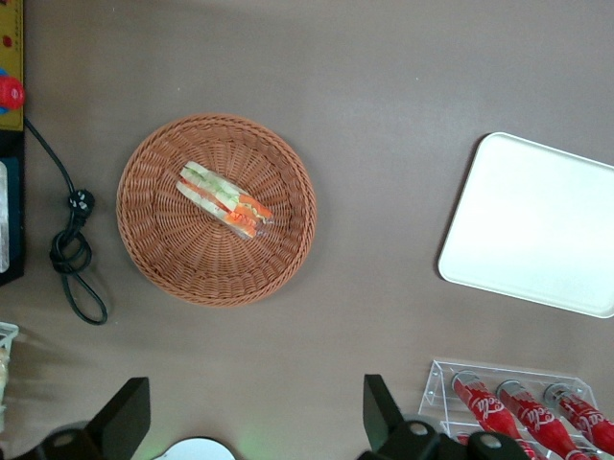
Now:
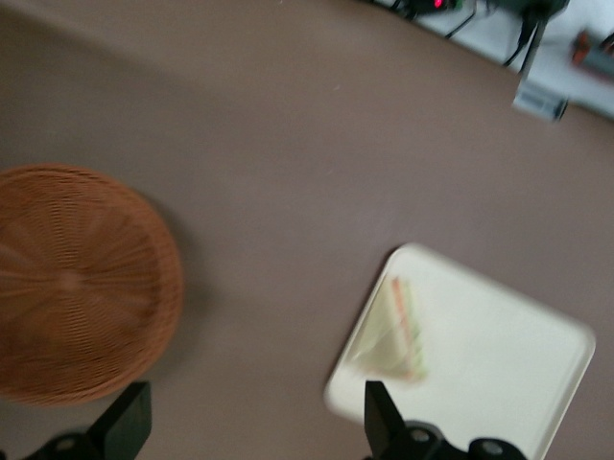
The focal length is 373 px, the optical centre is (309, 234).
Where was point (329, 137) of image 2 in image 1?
[412, 45]
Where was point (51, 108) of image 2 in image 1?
[172, 67]
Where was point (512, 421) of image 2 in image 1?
[596, 271]
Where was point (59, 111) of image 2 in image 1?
[180, 68]
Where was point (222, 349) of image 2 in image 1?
[347, 248]
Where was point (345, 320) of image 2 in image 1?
[445, 208]
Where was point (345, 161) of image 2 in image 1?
[429, 66]
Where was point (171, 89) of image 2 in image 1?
[267, 28]
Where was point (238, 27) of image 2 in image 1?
out of view
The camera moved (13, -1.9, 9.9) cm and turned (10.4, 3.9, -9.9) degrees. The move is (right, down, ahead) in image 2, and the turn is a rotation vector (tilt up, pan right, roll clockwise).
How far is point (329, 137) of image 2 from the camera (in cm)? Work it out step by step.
Match in image 1: (412, 45)
Lens distortion: small
Corrected for the turn = (412, 45) rotated by (-10.4, -3.9, 9.9) degrees = (402, 142)
Parallax in x = 402 - 329 = 73 px
Pixels from centre = 402 - 309 = 93 px
Depth = (focal length · move right - pixels from centre · move ahead) / parallax = (373 · 13 - 93 · 9.9) / 73 = (4849 - 920.7) / 73 = 3928.3 / 73 = 53.8 cm
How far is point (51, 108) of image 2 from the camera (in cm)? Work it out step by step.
Match in image 1: (172, 67)
Lens distortion: small
Corrected for the turn = (172, 67) rotated by (-10.4, -3.9, 9.9) degrees = (177, 118)
Parallax in x = 177 - 51 = 126 px
Pixels from centre = 177 - 309 = -132 px
Depth = (focal length · move right - pixels from centre · move ahead) / parallax = (373 · 13 - (-132) · 9.9) / 126 = (4849 - (-1306.8)) / 126 = 6155.8 / 126 = 48.9 cm
